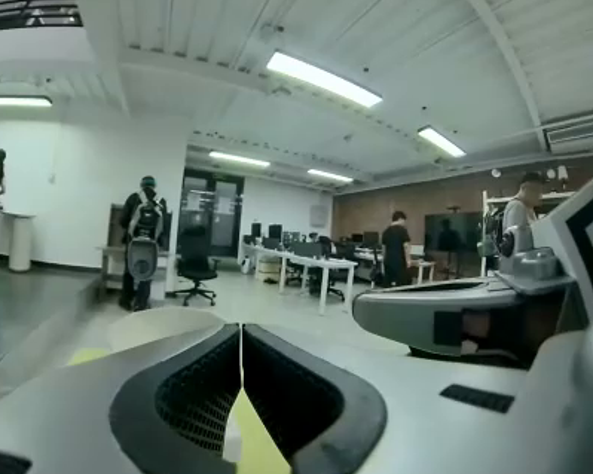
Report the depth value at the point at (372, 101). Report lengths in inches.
79.7
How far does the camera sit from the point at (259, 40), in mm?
1627
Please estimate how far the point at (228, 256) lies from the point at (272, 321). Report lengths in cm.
269.4
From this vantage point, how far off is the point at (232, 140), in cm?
391.3
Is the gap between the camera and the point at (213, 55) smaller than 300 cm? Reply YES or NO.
YES
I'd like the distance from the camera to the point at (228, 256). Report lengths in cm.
509.8
